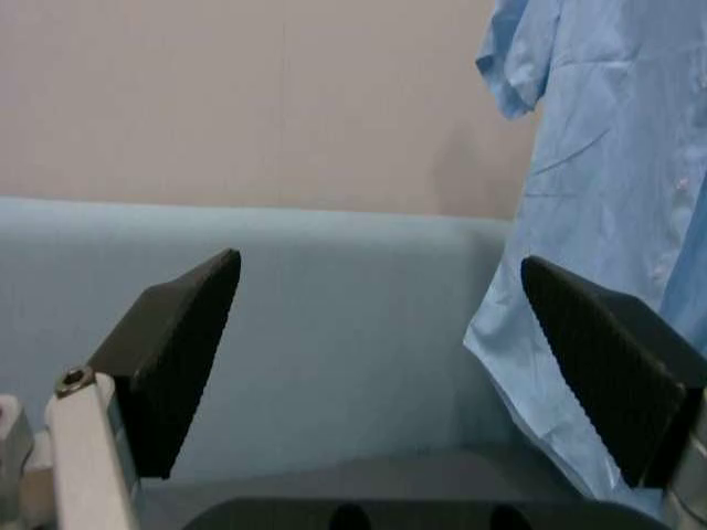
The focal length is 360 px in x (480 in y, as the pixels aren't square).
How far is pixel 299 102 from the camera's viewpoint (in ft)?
2.455

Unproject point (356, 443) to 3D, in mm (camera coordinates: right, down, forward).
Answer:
(7, 133, 359)

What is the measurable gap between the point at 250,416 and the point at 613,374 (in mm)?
302

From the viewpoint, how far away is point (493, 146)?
0.873 m

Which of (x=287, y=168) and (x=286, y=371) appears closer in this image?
(x=286, y=371)

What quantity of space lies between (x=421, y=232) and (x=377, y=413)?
0.470 ft

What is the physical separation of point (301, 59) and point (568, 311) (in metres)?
0.730

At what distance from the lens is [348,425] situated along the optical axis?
0.354 m

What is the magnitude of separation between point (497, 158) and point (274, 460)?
77.6 cm

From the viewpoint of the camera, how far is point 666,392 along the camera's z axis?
0.242 feet

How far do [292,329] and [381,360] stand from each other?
9.1cm

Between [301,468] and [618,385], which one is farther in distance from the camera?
[301,468]

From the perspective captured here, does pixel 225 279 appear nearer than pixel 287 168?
Yes

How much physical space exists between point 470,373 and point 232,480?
0.827ft

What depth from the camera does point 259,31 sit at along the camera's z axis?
0.688 metres

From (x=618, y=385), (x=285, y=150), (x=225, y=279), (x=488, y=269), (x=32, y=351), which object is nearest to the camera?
(x=618, y=385)

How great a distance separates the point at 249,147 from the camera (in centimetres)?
74.0

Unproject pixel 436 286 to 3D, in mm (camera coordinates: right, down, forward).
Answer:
(87, 15, 355)

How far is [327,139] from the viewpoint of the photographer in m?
0.779

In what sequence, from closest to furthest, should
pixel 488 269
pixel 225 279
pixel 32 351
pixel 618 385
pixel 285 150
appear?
pixel 618 385 → pixel 225 279 → pixel 32 351 → pixel 488 269 → pixel 285 150

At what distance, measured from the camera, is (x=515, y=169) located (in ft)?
2.952

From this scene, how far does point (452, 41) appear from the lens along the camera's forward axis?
0.806 metres

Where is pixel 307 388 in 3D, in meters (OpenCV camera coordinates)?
(-0.040, 0.086, 0.339)
